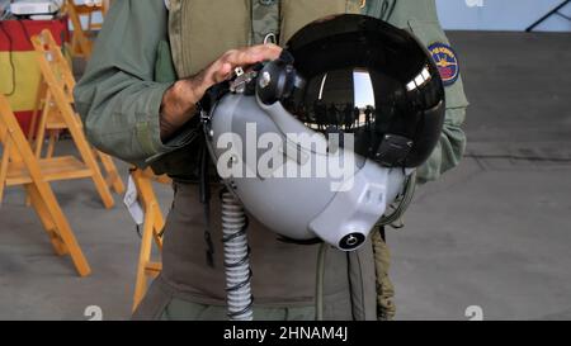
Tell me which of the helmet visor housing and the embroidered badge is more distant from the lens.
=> embroidered badge
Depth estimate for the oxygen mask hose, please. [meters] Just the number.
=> 2.13
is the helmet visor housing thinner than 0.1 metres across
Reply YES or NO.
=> NO
